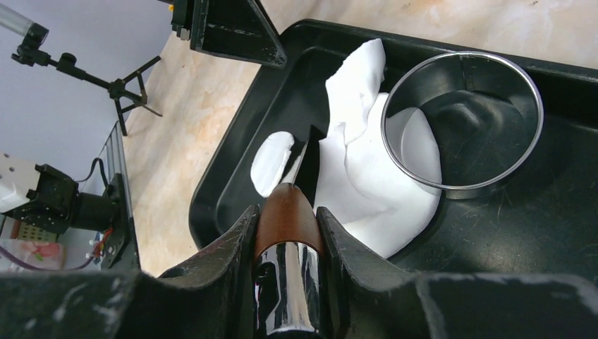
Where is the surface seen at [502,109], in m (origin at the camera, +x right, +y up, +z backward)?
(0.111, 0.034, -0.165)

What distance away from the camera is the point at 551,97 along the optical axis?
0.144 m

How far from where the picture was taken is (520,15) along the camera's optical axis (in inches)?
6.88

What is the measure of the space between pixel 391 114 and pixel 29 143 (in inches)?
33.74

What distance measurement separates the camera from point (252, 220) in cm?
12.0

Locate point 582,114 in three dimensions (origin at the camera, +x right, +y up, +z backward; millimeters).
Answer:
(131, 26, -139)

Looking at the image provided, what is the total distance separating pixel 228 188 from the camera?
0.334m

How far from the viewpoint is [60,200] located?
1.539 ft

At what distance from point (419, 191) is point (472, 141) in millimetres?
41

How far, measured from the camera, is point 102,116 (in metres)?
0.740

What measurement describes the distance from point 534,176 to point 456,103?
59mm

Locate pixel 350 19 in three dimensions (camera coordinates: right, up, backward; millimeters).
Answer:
(47, 137, -274)

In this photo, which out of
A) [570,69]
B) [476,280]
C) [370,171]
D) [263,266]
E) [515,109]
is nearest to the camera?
[476,280]

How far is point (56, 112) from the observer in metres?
0.688

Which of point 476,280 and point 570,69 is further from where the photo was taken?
point 570,69

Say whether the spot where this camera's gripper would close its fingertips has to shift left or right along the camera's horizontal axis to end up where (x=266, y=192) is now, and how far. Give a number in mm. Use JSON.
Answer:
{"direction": "left", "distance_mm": 27}

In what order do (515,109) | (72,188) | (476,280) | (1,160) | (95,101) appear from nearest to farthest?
(476,280) → (515,109) → (1,160) → (72,188) → (95,101)

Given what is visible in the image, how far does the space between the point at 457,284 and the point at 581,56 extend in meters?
0.183

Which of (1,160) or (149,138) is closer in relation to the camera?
(1,160)

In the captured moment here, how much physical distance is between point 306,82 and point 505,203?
0.198 metres

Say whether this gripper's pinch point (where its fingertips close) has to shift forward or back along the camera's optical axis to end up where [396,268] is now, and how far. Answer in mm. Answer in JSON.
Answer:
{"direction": "back", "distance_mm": 69}

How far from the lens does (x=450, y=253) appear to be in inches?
6.52

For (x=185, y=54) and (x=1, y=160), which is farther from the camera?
(x=185, y=54)

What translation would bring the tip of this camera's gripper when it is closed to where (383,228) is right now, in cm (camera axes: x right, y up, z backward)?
(5.4, -1.4, -3.4)

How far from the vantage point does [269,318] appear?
3.07 inches

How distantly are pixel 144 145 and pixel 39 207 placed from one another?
18.7 cm

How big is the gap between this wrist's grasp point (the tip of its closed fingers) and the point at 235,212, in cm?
17.9
